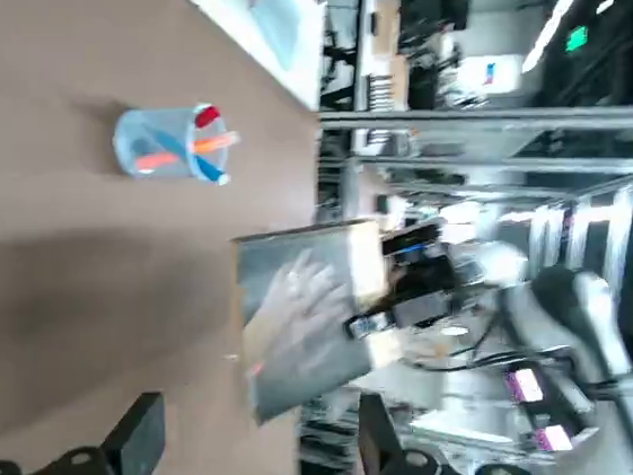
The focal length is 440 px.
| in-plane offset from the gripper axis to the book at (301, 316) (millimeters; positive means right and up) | (+18, -35) |
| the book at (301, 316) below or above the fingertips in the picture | above |
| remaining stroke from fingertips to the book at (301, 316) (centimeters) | 28.3 |
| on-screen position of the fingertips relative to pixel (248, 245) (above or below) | below |
